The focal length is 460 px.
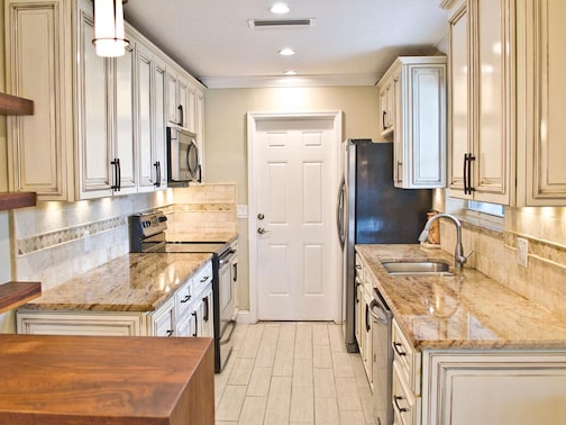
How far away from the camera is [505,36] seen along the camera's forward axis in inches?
68.6

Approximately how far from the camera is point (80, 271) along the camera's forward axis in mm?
2753

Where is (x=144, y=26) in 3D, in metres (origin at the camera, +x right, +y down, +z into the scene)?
(-0.93, -1.25, 3.06)

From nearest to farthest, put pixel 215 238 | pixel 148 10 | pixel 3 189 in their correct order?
pixel 3 189 < pixel 148 10 < pixel 215 238

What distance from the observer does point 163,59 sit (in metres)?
3.39

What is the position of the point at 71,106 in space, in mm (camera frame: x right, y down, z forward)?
(-1009, -506, 2164)

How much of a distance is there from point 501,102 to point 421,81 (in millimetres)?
1686

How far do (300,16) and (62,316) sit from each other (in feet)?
7.20

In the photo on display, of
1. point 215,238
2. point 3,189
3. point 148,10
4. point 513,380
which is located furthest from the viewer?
point 215,238

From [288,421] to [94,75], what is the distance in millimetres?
2345

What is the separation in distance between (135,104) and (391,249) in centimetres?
220

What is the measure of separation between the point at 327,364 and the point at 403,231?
1281 mm

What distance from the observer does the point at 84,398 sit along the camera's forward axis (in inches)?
39.3

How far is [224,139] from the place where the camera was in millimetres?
4830

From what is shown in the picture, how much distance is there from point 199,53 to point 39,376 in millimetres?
3144

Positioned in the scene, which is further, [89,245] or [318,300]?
[318,300]

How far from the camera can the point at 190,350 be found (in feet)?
4.11

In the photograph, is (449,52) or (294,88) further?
(294,88)

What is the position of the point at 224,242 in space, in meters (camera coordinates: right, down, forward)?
(-0.54, 0.27, 4.19)

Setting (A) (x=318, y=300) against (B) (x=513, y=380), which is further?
(A) (x=318, y=300)

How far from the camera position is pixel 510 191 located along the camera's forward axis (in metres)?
1.73

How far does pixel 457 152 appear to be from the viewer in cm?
232

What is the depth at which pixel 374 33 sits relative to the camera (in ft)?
10.7
